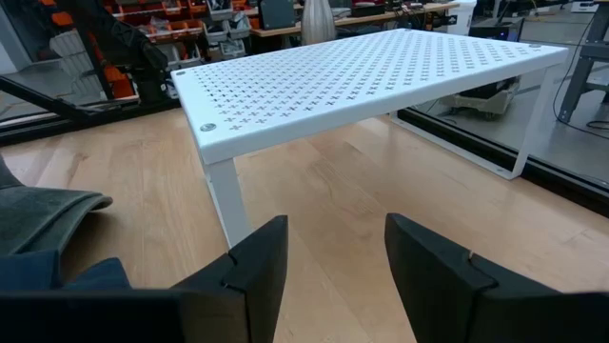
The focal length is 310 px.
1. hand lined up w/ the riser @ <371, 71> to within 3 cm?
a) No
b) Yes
a)
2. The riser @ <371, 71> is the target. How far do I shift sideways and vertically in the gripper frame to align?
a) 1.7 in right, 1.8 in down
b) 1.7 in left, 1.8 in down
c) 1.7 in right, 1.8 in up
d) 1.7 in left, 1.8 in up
c)
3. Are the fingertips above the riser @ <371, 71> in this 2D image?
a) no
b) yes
a)
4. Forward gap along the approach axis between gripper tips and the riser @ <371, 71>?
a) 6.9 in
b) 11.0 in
a)
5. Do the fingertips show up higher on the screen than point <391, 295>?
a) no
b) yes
b)
